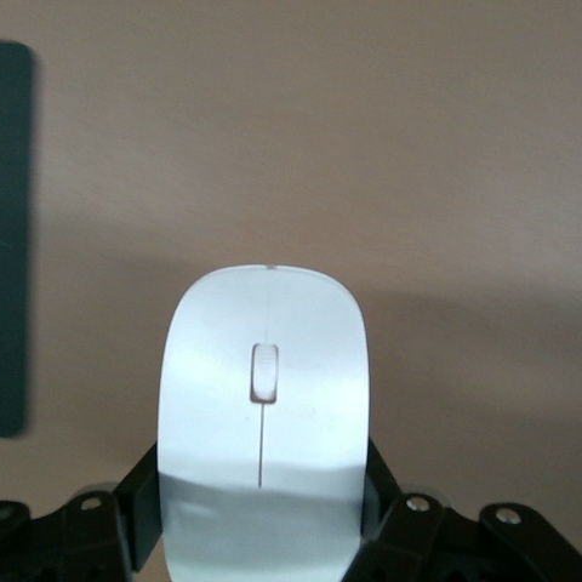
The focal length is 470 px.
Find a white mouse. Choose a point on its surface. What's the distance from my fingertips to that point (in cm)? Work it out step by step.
Where the fingertips would meet: pixel (265, 473), depth ≈ 16.4 cm
White mouse: pixel (262, 441), depth ≈ 12.0 cm
Ahead = object depth - fingertip depth = 12.0 - 16.4 = -4.4 cm
Right of the fingertips ≈ 0.2 cm
Down from the fingertips ≈ -2.5 cm
Straight-line distance = √(ahead² + right² + down²) = √((-4.4)² + 0.2² + (-2.5)²) = 5.1 cm
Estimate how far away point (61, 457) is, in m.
0.257
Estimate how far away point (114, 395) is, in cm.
25.1
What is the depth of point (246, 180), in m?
0.235
